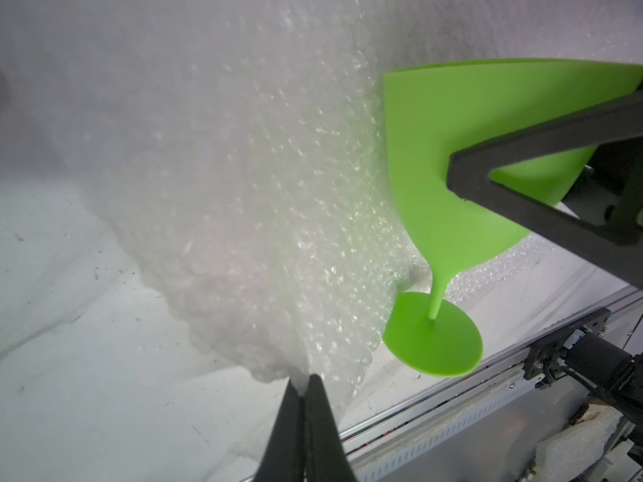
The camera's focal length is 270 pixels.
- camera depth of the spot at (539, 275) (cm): 33.8
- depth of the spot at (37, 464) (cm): 15.9
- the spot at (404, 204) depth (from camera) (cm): 15.2
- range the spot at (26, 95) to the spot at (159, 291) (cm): 9.8
